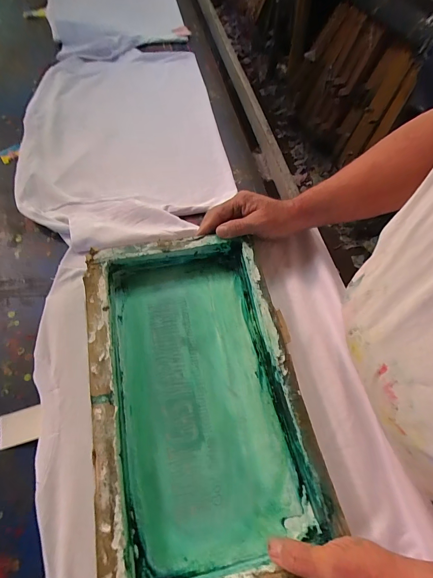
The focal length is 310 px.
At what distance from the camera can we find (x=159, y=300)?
0.45 metres

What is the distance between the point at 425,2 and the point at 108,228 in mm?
1363

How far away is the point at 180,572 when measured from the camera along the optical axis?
1.032ft

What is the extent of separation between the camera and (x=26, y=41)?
0.84m

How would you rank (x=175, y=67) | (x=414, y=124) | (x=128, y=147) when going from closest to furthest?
(x=414, y=124), (x=128, y=147), (x=175, y=67)

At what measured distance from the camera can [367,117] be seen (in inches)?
52.19

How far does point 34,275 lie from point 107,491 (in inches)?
13.10

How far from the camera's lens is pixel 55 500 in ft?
1.11

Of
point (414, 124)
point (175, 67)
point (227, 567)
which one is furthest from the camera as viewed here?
point (175, 67)

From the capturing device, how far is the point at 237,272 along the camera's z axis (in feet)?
1.56

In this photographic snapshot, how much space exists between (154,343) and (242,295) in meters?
0.14

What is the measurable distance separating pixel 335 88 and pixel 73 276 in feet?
5.10

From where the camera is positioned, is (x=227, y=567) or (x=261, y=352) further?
(x=261, y=352)

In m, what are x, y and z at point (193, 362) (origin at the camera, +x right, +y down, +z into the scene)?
(-0.030, 0.096, 0.410)

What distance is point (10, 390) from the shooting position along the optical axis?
0.41 metres

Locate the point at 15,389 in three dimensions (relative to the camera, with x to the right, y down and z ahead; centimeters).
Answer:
(-26.4, 13.2, 41.1)

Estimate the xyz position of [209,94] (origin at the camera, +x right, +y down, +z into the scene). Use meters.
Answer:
(-0.015, -0.452, 0.729)

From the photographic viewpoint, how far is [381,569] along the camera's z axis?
258mm

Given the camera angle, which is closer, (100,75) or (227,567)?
(227,567)

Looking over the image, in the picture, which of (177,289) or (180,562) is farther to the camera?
(177,289)

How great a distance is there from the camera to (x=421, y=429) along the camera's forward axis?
0.28 metres

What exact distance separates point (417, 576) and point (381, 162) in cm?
44.6

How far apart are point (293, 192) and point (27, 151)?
51.4cm
